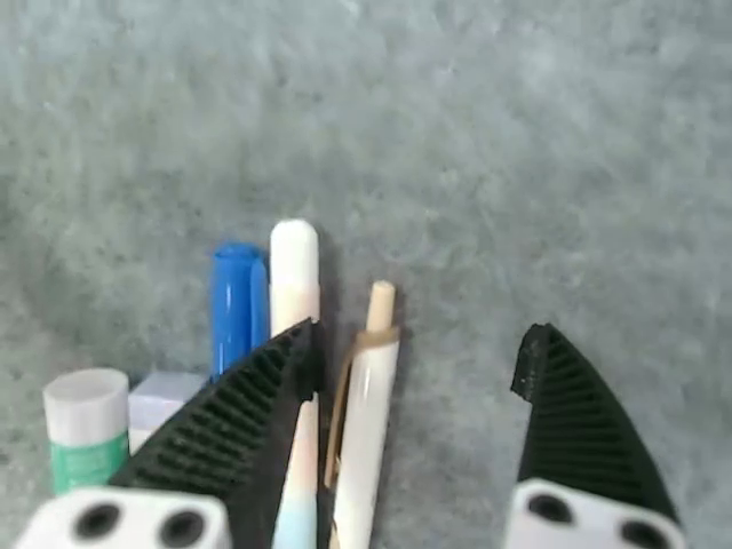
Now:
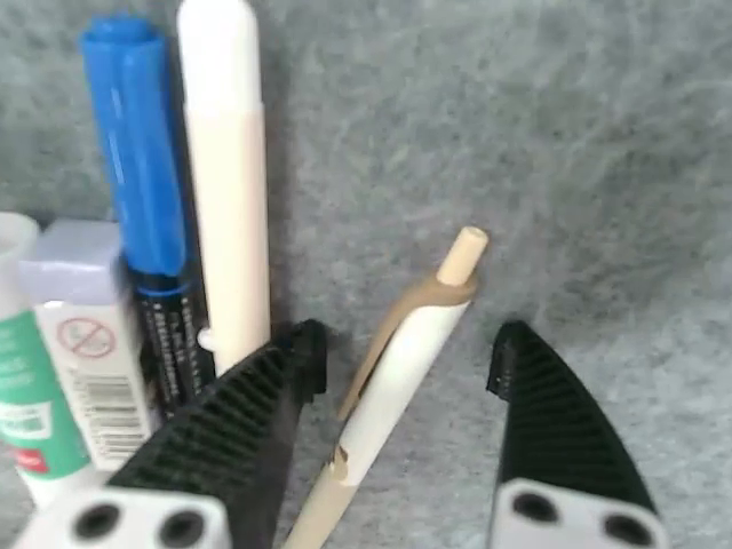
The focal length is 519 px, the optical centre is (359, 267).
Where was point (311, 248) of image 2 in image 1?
hidden
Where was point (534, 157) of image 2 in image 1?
[444, 311]
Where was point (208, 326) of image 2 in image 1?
hidden
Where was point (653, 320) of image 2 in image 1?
hidden
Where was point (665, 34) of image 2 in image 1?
[511, 230]
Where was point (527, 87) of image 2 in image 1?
[429, 265]
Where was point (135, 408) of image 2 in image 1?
hidden
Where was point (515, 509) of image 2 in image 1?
on the gripper
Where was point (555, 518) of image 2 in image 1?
on the gripper
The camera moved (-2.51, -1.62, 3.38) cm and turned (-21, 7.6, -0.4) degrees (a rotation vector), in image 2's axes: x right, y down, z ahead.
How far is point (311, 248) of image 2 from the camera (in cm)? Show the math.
In image 1: hidden, so can't triangulate
Depth ≈ 9.9 cm
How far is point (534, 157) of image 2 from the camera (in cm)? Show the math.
In image 1: (444, 311)
Lens distortion: small
With the camera's turn undone = (444, 311) rotated by (21, -7.6, 0.4) degrees = (376, 117)
Disparity in x = 376 - 534 = -158 px
Pixels from centre = 376 - 359 = 17 px
Depth = (focal length × move right - pixels from centre × move ahead) / disparity = (519 × (-2.51) - 17 × 3.38) / (-158) = (-1302.69 - 57.46) / (-158) = -1360.15 / (-158) = 8.6 cm
